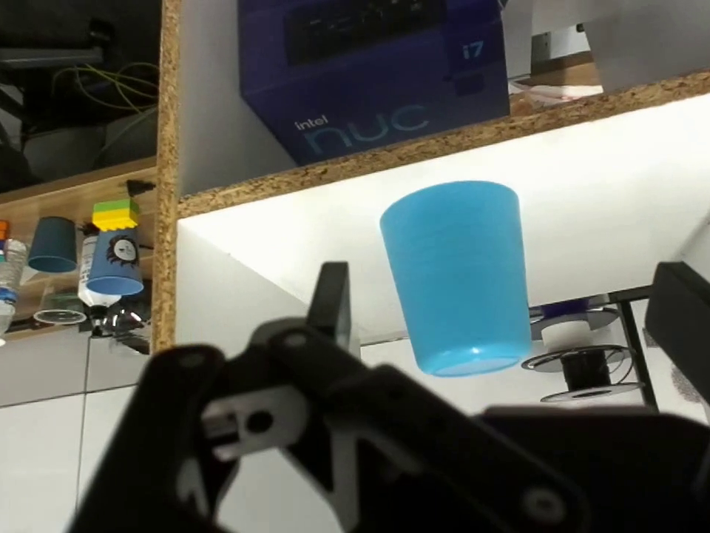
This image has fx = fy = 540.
Taking depth into account, the spot at pixel [321, 372] and the spot at pixel [151, 467] are 3.3 cm apart.
Looking at the spot at pixel [477, 505] and the spot at pixel [190, 411], what sits nearer the lens is the spot at pixel [477, 505].
The range from the camera to the spot at pixel [321, 372] is 10.4 cm.
The depth of the spot at pixel [358, 462] is 9.1 cm.
distance from the spot at pixel [358, 462] to the spot at pixel [519, 477] is roughly 3.0 cm
From the lens, the spot at pixel [519, 477] is about 7.1 cm away.
From the spot at pixel [477, 505] to the spot at pixel [303, 400] it is 4.7 cm.
Of the pair the spot at pixel [303, 400] and the spot at pixel [151, 467], the one farther out is the spot at pixel [303, 400].
